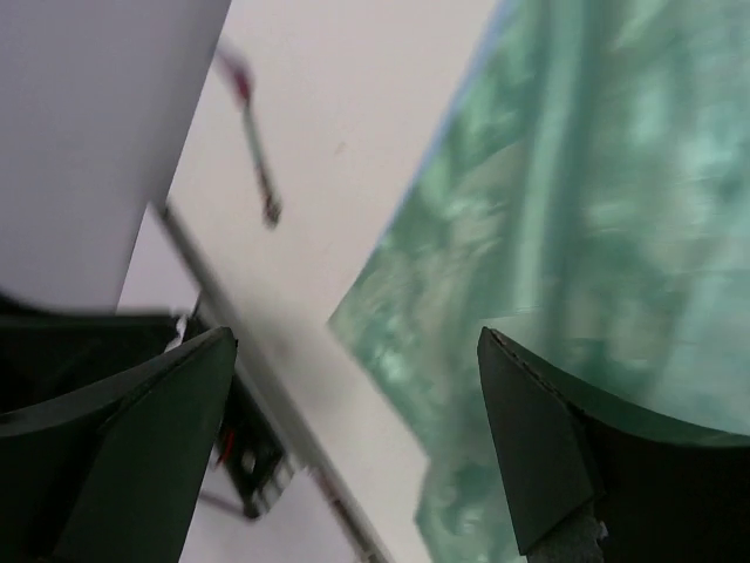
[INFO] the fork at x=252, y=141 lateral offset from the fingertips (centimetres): 12.0 left
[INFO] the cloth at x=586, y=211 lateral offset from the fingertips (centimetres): 11.8 right
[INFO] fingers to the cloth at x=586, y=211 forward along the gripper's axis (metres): 0.104
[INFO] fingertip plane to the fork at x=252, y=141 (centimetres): 32.3
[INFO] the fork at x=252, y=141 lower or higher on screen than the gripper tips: higher
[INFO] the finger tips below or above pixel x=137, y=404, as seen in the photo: above
